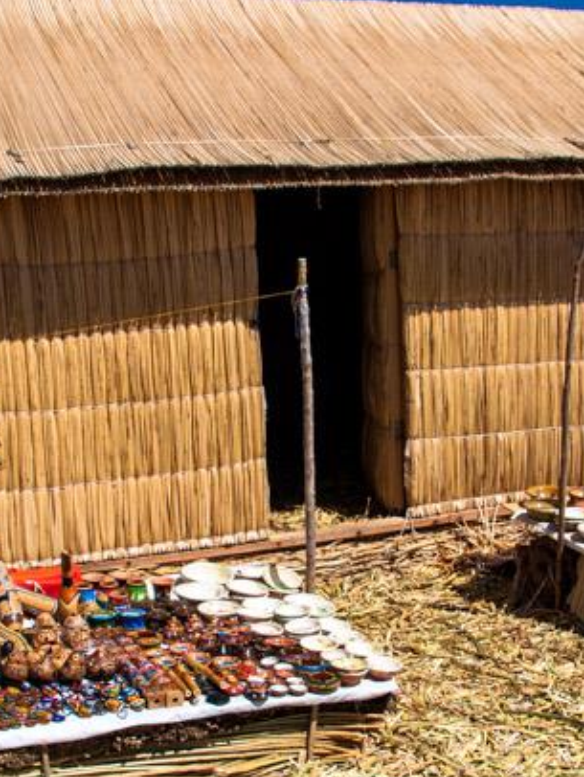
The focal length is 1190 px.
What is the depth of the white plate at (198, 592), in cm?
565.4
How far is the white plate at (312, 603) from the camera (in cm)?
550.8
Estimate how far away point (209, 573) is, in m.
5.92
